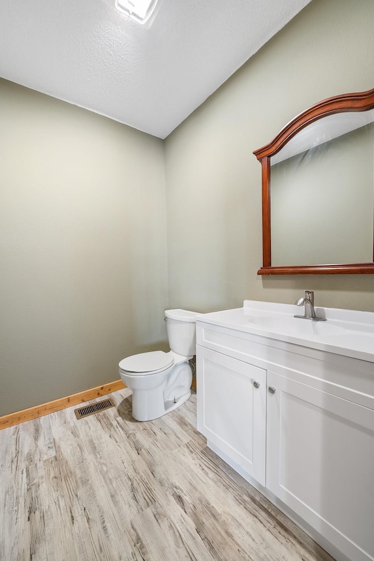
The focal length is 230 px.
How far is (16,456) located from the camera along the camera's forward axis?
4.65 feet

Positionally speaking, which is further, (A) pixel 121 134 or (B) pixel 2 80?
(A) pixel 121 134

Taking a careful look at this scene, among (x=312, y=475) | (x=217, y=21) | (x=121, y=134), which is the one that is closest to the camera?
(x=312, y=475)

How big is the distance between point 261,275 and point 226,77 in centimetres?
150

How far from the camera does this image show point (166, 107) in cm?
204

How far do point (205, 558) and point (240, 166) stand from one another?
6.98 ft

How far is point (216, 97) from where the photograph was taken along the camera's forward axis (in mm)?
1871

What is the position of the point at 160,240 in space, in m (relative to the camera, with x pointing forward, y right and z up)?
(2.52, -0.30, 0.44)

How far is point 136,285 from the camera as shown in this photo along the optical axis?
235cm

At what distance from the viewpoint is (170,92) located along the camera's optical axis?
6.16 feet

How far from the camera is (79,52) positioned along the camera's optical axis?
59.6 inches

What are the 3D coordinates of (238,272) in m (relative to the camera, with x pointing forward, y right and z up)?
(1.77, 0.39, 0.06)

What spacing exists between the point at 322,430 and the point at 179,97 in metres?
2.40

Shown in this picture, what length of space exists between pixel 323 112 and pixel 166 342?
229 cm

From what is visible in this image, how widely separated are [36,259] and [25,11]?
1452 mm

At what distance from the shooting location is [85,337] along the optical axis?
6.72 ft

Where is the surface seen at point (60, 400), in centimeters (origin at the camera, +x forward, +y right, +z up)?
(192, -108, -102)

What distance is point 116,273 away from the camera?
222cm

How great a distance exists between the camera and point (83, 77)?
1700 mm

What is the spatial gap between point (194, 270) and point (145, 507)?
1657 mm

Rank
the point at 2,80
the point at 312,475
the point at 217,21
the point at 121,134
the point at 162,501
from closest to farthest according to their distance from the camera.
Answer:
the point at 312,475
the point at 162,501
the point at 217,21
the point at 2,80
the point at 121,134

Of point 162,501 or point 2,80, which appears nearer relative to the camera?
point 162,501
